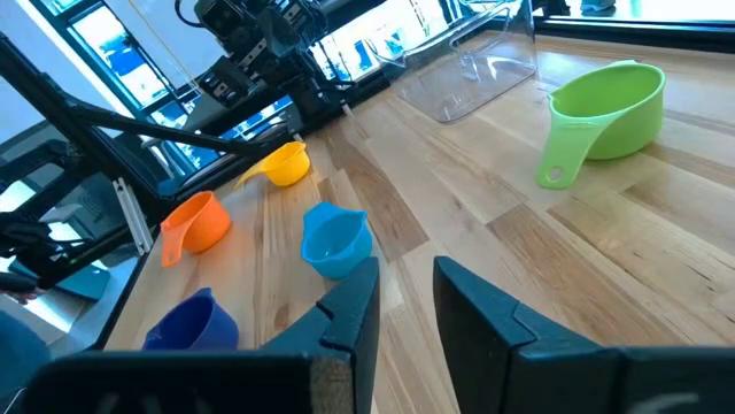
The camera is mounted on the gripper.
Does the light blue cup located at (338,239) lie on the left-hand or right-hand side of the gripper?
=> left
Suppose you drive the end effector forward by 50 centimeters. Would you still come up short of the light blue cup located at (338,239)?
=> no
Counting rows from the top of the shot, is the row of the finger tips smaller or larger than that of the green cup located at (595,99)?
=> larger
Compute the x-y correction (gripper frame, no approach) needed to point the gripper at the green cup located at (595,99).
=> right: 18.1 centimeters / up: 3.1 centimeters
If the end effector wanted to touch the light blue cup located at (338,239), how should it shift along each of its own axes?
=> left: 4.7 centimeters / down: 10.0 centimeters / forward: 23.3 centimeters
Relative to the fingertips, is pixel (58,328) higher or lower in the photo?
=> lower
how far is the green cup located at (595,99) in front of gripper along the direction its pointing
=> 24.1 centimeters
